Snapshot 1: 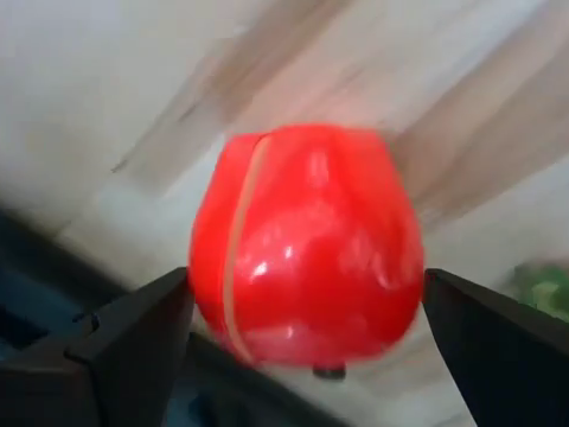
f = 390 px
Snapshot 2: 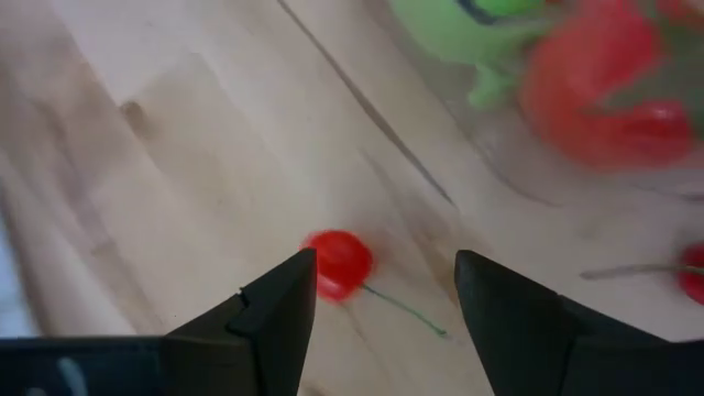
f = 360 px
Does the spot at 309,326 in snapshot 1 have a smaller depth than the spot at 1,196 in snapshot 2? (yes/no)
Yes
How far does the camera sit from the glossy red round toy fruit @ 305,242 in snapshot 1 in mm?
86 millimeters
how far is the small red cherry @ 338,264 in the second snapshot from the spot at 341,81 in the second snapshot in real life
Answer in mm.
75 millimeters
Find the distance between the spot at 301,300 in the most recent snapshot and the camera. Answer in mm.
85 millimeters
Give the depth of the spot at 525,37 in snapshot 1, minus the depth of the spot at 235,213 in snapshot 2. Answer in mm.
-49 millimeters
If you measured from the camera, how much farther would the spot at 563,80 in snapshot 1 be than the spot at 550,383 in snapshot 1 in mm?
37 millimeters
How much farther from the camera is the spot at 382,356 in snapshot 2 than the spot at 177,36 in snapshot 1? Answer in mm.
26 millimeters
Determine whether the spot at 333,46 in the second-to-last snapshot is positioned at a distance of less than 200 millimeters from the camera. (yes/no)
Yes
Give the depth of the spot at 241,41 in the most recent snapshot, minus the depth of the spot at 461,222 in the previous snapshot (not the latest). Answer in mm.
22 millimeters
